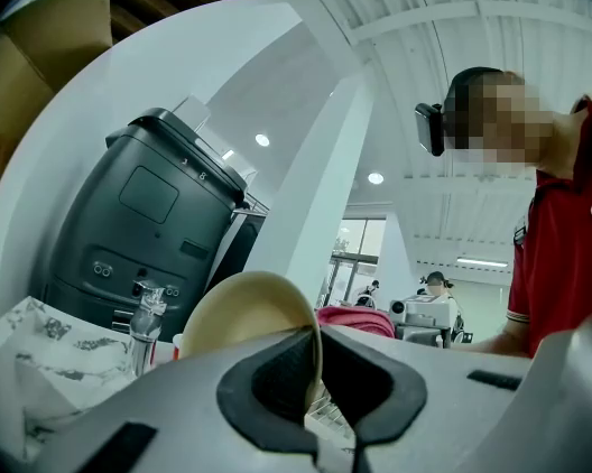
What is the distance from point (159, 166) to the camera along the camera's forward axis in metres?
0.43

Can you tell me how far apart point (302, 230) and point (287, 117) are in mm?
2755

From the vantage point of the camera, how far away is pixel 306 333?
0.09 meters

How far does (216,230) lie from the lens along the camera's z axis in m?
0.65

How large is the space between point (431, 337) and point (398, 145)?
225.0 cm

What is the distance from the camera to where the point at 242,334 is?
123mm

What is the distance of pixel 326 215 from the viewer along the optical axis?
64.2 cm

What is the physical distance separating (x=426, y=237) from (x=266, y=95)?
4043 millimetres

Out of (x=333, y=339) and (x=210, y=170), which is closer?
(x=333, y=339)

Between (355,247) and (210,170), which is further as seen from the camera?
(355,247)

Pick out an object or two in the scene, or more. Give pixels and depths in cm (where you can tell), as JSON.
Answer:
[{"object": "round beige bowl", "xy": [244, 315], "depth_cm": 12.6}, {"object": "small chrome tap", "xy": [146, 311]}, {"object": "dark grey boxy machine", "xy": [141, 233]}]

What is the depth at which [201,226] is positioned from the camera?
1.893ft

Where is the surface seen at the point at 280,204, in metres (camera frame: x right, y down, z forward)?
(-0.064, -0.133, 0.700)

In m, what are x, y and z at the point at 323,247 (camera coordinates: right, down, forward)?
(0.104, 0.040, 0.633)

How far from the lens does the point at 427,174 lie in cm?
182.7

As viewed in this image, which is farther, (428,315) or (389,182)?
(389,182)

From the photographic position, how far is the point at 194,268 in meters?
0.57

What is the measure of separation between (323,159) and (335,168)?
0.06 meters
